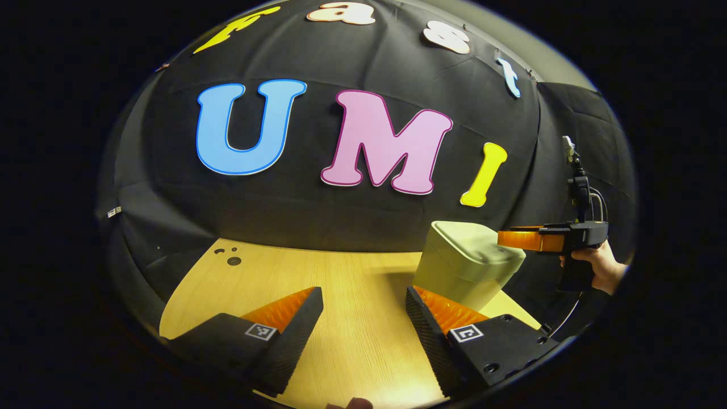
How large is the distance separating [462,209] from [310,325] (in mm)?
725

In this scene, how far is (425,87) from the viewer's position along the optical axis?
0.41m

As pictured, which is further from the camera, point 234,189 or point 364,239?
point 364,239

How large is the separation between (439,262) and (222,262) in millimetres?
669

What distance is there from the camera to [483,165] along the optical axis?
56.8cm

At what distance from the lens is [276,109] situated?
354mm

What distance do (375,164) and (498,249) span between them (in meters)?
0.40

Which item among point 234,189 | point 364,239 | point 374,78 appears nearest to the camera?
point 374,78

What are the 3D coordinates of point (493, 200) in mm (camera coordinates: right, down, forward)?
(606, -39, 695)

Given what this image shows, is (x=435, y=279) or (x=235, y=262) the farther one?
(x=235, y=262)

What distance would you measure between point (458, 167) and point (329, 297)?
636 mm

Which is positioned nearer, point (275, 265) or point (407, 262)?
point (275, 265)

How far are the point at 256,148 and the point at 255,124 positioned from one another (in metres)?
0.07

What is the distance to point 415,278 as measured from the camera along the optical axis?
462mm

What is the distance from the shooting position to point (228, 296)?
0.34m

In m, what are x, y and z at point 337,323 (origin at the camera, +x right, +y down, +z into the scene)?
(-0.066, 0.328, 0.364)

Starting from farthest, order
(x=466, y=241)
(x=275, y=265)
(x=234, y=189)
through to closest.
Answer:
(x=275, y=265) > (x=234, y=189) > (x=466, y=241)

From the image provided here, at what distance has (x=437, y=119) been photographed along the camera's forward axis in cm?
46.6

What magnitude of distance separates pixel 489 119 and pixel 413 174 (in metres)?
0.44

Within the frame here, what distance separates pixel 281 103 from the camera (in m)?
0.35

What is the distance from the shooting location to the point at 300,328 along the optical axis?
8.3 cm

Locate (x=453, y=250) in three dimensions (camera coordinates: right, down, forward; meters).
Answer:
(0.169, 0.091, 0.305)

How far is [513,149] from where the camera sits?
598mm
